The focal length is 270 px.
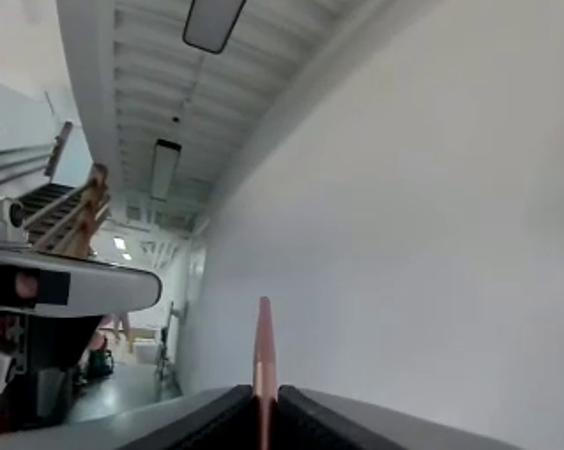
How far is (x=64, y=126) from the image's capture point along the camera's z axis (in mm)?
3480

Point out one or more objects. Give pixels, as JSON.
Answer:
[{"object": "red stick", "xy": [264, 345]}]

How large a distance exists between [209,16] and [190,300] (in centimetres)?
282.1

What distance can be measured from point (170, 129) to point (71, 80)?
910mm

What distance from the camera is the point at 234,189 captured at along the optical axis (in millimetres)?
2197

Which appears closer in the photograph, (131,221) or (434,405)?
(434,405)

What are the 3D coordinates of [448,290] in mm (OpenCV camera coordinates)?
(331, 122, 475)

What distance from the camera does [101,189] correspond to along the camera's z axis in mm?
2398

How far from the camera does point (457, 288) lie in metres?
0.459

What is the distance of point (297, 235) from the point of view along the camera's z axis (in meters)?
1.080

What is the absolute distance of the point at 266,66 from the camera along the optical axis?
5.158ft

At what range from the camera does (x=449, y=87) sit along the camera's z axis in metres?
0.569

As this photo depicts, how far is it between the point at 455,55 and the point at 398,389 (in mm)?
811

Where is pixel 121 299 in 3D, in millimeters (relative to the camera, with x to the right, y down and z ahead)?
(-101, 45, 147)

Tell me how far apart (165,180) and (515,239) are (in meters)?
2.589

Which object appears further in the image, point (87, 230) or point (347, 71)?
point (87, 230)

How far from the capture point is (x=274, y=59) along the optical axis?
1522 millimetres

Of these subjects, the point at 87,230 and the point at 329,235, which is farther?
the point at 87,230
